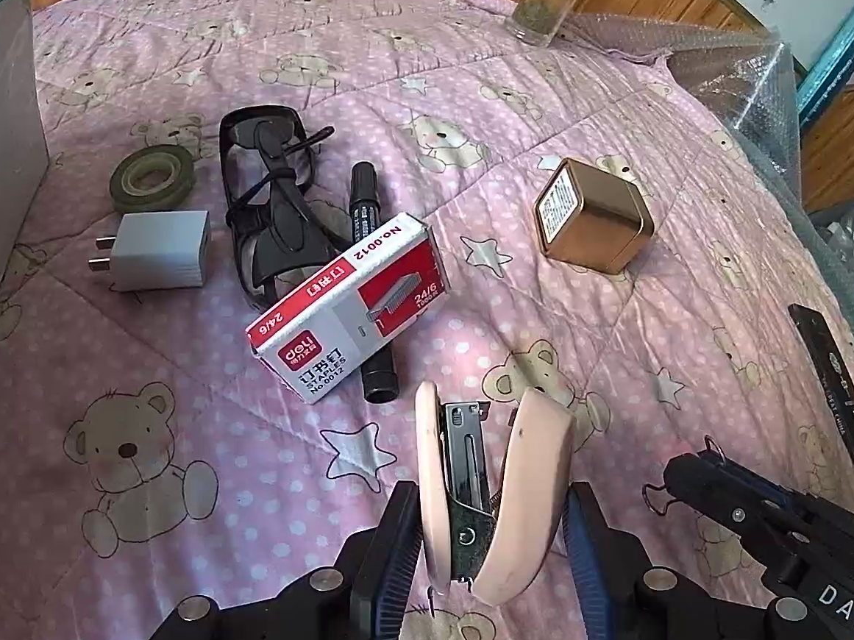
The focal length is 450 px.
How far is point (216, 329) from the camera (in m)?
0.156
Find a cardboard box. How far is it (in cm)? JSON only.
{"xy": [363, 298], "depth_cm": 14.4}
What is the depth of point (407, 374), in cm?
18.4
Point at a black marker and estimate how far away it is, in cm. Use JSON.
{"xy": [379, 377], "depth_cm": 16.8}
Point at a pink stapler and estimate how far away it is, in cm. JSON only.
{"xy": [485, 540], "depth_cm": 10.7}
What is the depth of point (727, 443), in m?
0.240
